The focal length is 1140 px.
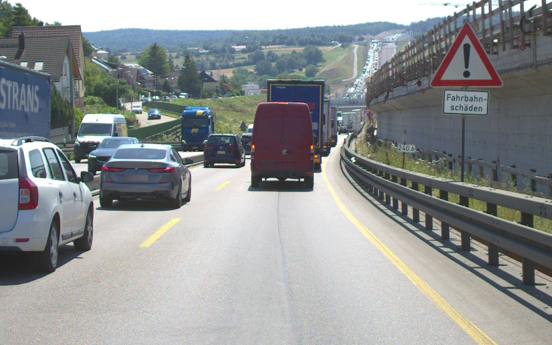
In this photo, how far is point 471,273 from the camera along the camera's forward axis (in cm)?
1373

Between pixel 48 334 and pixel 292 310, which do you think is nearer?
pixel 48 334

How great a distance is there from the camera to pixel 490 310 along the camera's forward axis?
10640 mm

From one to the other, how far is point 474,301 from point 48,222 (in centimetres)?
453

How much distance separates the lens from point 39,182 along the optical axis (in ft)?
40.3

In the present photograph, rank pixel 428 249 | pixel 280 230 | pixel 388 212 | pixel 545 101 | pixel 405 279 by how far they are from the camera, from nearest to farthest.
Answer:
pixel 405 279
pixel 428 249
pixel 280 230
pixel 388 212
pixel 545 101

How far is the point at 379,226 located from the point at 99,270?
8.68 meters

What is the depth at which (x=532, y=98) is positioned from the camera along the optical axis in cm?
3315

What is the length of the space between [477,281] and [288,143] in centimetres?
2133

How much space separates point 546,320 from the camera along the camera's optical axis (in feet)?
33.3

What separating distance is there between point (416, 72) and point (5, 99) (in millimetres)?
24368

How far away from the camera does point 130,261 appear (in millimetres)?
14389

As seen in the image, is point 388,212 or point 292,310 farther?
point 388,212

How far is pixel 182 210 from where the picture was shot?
2497 centimetres

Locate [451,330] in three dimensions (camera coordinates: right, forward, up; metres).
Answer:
(1.46, 9.51, -1.30)

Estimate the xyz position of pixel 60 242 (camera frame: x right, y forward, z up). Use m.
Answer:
(-2.43, 12.90, -0.78)

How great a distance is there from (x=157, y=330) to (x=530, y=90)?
23.9 meters

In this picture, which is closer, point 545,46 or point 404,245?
point 404,245

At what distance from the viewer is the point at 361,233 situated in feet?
64.0

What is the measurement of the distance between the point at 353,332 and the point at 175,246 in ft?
25.3

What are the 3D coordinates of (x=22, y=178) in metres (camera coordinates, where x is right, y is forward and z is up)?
(-2.63, 11.85, -0.06)

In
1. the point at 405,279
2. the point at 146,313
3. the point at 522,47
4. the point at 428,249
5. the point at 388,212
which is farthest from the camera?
the point at 522,47

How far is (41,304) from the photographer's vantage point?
34.9 ft
